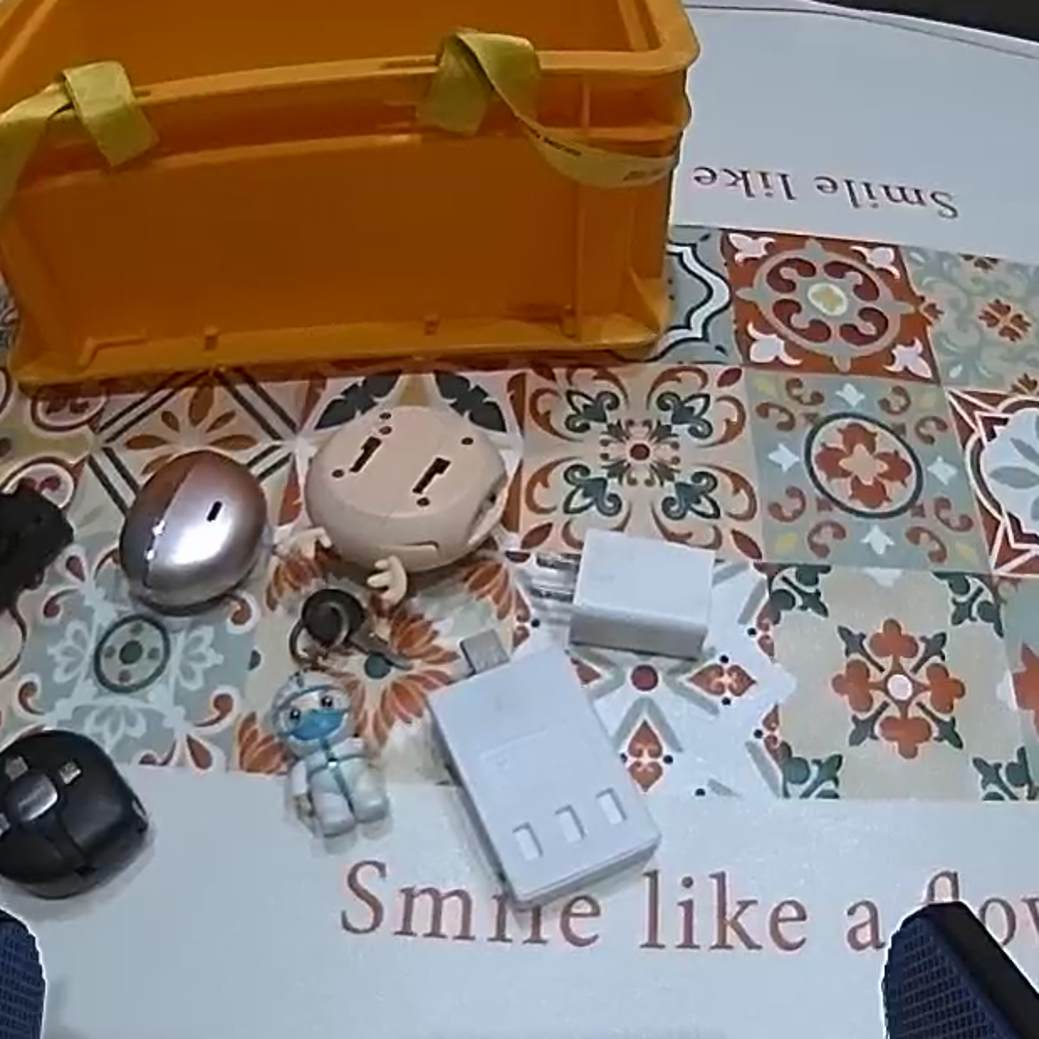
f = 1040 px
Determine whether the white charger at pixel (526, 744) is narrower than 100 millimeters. yes
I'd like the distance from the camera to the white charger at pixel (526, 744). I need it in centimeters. I'd estimate 32.2 centimeters.
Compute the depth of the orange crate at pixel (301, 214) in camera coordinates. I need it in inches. The orange crate at pixel (301, 214) sits about 14.3 inches away.
